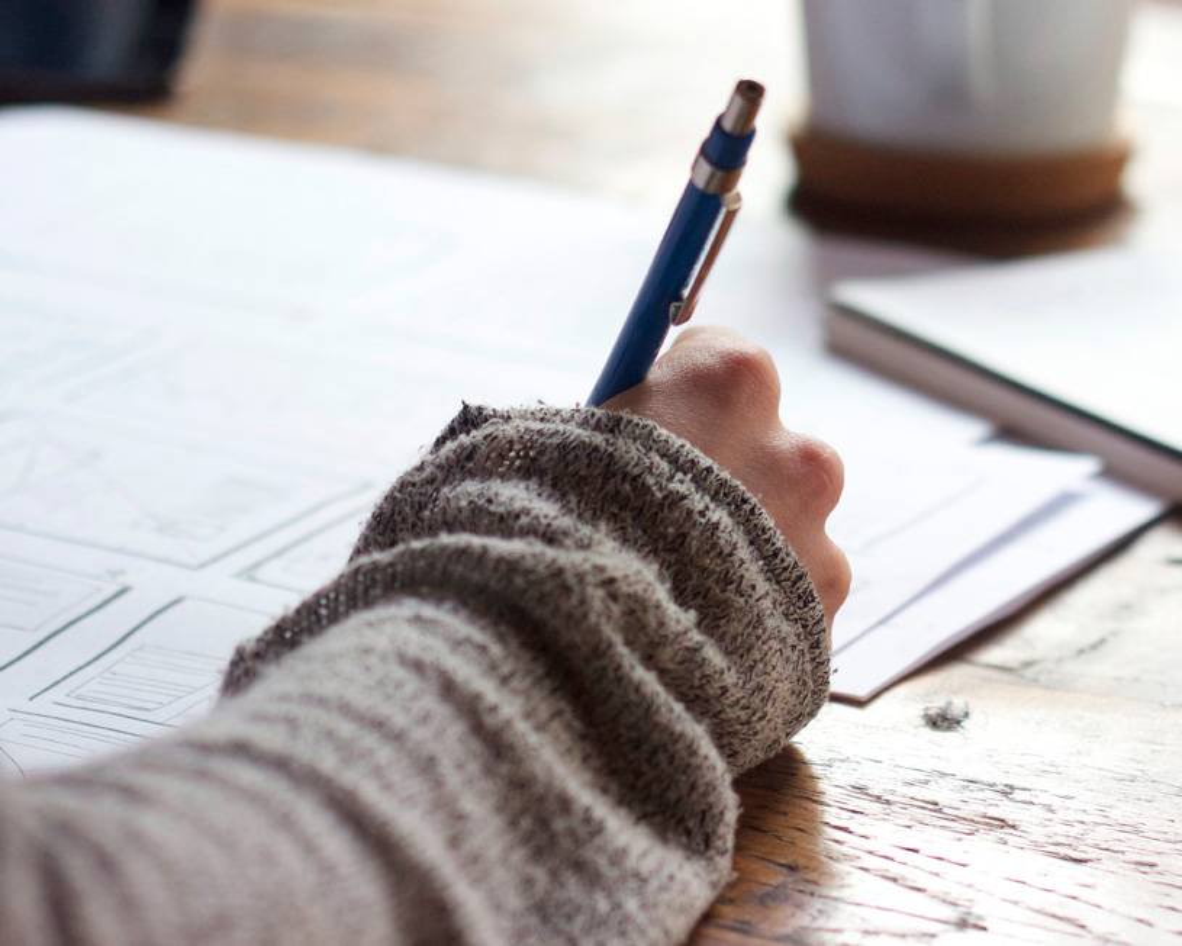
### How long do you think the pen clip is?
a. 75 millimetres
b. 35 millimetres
b

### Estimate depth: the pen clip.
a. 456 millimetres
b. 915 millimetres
a

